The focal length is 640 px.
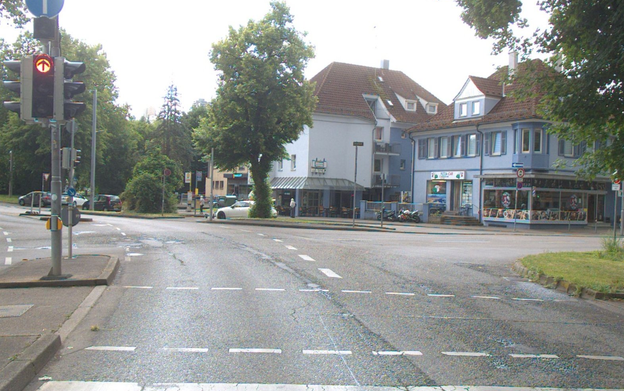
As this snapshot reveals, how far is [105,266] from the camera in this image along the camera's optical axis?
11.8m

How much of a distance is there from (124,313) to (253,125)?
2870 centimetres

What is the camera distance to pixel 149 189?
42.8 meters

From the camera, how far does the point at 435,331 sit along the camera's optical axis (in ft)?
24.4

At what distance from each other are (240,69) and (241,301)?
27843 millimetres

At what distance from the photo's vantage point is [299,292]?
10.2 metres

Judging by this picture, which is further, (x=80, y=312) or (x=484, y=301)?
(x=484, y=301)

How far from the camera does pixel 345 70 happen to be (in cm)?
6378

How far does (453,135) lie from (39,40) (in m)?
44.2

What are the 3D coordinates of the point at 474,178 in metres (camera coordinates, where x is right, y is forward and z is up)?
(12.26, 48.55, 1.25)

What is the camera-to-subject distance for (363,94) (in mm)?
61621

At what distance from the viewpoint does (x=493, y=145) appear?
47167 millimetres

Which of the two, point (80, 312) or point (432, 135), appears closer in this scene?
point (80, 312)

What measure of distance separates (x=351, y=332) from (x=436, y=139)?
4652 cm

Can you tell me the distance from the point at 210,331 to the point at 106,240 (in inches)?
548

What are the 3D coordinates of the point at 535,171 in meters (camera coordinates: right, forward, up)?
(15.24, 43.87, 1.59)

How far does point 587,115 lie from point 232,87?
79.1 feet

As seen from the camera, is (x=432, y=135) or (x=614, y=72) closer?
(x=614, y=72)

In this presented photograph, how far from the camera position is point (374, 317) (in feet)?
26.7

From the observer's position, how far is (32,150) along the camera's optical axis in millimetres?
70986

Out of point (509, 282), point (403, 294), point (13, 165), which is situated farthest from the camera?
point (13, 165)

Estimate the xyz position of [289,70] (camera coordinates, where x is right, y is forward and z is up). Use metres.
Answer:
(-1.28, 35.93, 6.67)

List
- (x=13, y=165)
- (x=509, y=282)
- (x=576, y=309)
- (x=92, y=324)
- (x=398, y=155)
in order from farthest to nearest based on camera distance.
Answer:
(x=13, y=165), (x=398, y=155), (x=509, y=282), (x=576, y=309), (x=92, y=324)
